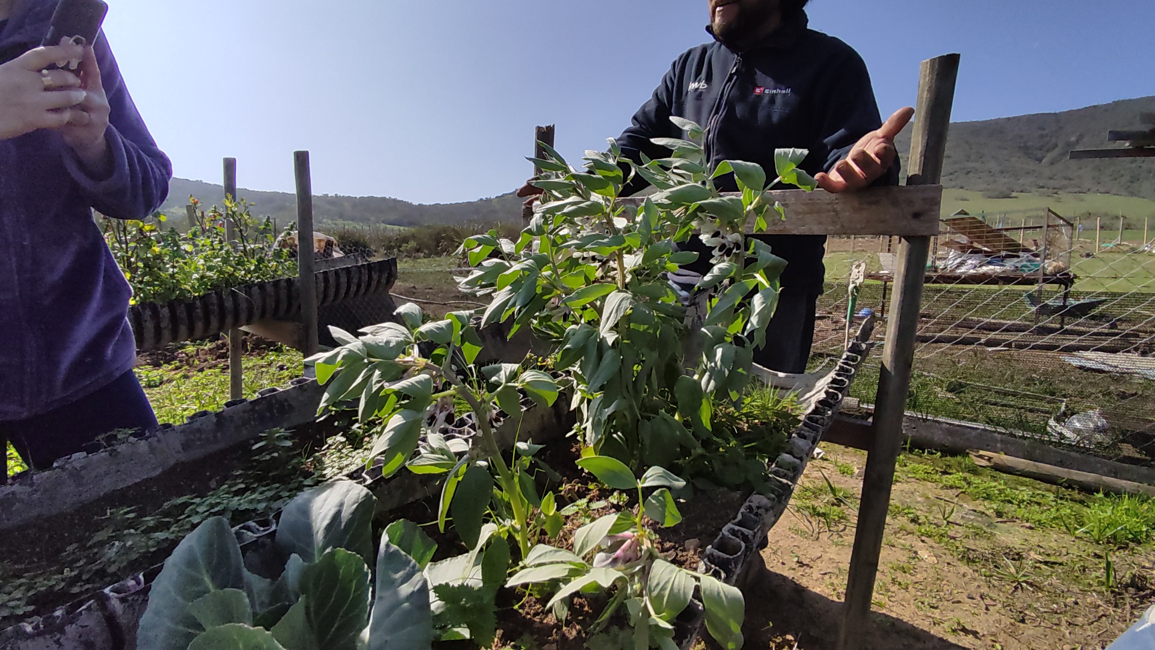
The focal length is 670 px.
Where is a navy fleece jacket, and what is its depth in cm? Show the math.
Location: (768, 116)
Edge pixels: (666, 74), (897, 169)
Span in pixels = sqrt((897 - 666)**2 + (169 - 74)**2) = 250 px
Real span ~ 60.2 cm
Depth = focal length * real span / span in pixels = 670 * 60.2 / 250 = 161.3 cm
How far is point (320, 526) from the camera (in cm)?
69.7
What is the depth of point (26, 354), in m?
1.155
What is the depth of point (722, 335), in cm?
88.9
